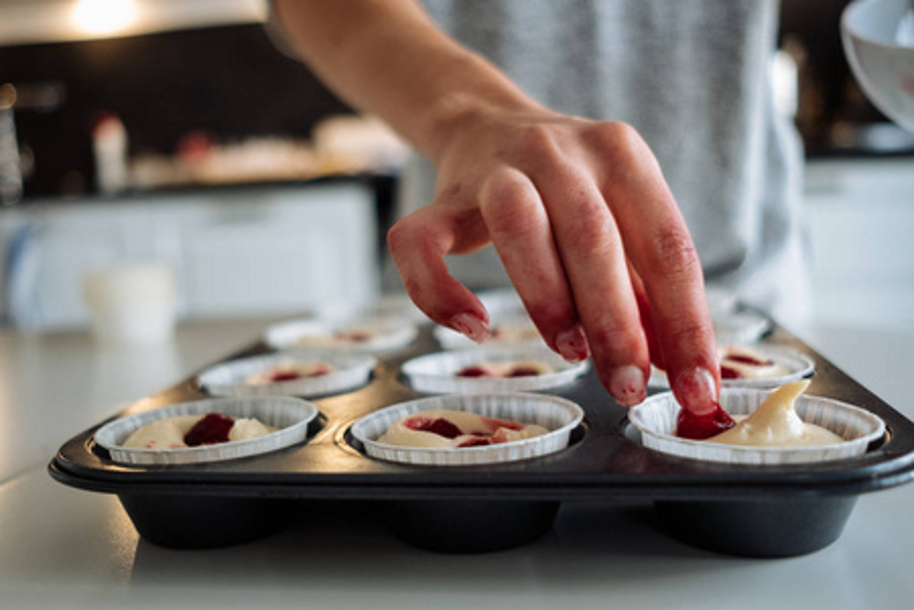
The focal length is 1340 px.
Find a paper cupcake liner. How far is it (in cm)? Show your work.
Pixel: (748, 403)
Edge pixels: (632, 423), (884, 432)
Apparent span = sqrt((884 - 632)^2 + (432 - 423)^2) = 252 px
True span ≈ 7.0 cm
Distance = focal length * true span / apparent span = 1340 * 7.0 / 252 = 37.2 cm
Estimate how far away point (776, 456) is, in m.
0.325
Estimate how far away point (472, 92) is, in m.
0.442
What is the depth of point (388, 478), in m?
0.330
